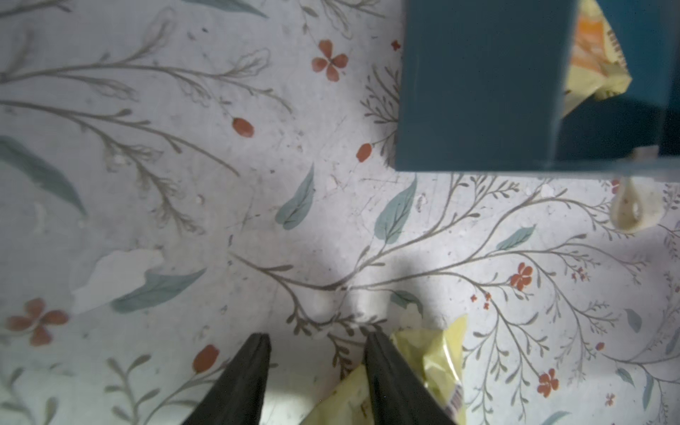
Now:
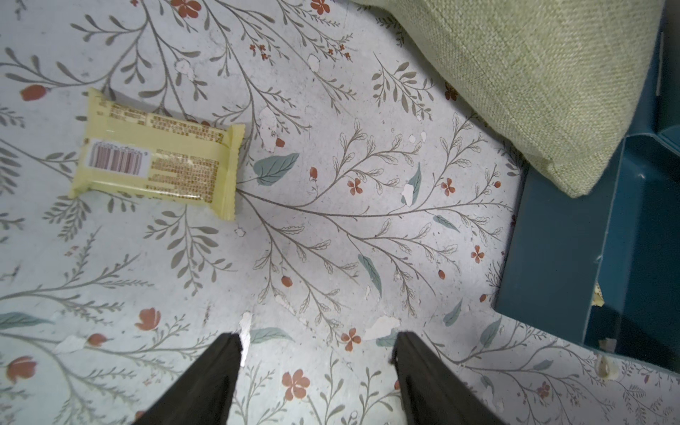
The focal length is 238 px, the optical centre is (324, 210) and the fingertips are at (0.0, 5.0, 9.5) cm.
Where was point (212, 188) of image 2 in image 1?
out of view
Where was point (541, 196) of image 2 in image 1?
out of view
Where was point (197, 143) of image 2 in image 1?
out of view
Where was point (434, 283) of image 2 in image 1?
[229, 150]
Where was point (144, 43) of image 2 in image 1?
out of view
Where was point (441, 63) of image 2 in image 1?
out of view
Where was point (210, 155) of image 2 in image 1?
out of view
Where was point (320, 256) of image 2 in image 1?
out of view
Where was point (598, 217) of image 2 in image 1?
out of view
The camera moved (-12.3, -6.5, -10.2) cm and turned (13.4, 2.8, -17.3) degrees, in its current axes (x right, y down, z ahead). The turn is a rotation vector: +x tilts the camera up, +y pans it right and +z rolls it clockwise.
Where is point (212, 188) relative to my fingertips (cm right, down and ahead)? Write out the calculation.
Match in image 1: out of view, so can't triangulate
Depth ≈ 13.3 cm
Right of the camera = (x - centre x) · depth / focal length = (212 - 324) · 13.3 / 238 = -6.3 cm
Down from the camera = (y - centre y) · depth / focal length = (188 - 210) · 13.3 / 238 = -1.2 cm
Offset = (right, down, depth) - fingertips = (-6.3, -1.2, 13.3) - (0.0, 5.0, 9.5) = (-6.3, -6.2, 3.8) cm
Between the fingers? no
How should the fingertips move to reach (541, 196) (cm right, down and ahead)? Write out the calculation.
Match in image 1: out of view, so can't triangulate
Depth ≈ 20.1 cm
Right of the camera ≈ 18.5 cm
Down from the camera ≈ -1.1 cm
Offset = (right, down, depth) - fingertips = (18.5, -1.1, 20.1) - (0.0, 5.0, 9.5) = (18.5, -6.1, 10.6) cm
Between the fingers? no
